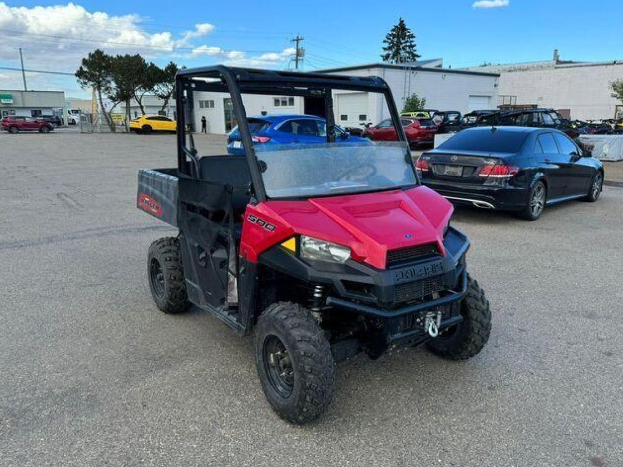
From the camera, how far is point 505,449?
274cm

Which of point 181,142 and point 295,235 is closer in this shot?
point 295,235

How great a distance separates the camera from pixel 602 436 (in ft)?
9.31

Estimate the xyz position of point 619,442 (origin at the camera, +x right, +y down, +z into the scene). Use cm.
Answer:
(172, 116, 279)

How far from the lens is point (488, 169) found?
7826mm

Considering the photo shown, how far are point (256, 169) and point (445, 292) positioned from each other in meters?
1.38

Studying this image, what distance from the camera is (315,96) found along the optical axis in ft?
14.1

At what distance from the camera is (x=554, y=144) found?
351 inches

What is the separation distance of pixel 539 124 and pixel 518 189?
10.8 meters

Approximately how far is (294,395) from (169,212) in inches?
86.9

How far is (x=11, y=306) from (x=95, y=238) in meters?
2.54

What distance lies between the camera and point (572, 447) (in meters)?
2.75

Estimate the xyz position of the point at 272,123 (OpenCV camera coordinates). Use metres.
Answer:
(-0.75, -2.11, 9.83)

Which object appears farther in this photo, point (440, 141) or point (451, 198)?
point (440, 141)

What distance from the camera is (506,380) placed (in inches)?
136

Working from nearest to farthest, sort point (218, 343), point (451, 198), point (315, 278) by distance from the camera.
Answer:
point (315, 278) → point (218, 343) → point (451, 198)

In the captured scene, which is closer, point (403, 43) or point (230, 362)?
point (230, 362)

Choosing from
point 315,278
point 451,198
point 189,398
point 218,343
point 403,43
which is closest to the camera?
point 315,278

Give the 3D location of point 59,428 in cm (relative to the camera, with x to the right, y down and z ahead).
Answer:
(-144, 112, 294)

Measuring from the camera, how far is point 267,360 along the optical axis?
3.11 m

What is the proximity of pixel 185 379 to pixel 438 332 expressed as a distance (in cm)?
173

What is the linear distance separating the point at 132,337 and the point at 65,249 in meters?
3.20

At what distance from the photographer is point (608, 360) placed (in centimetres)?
372
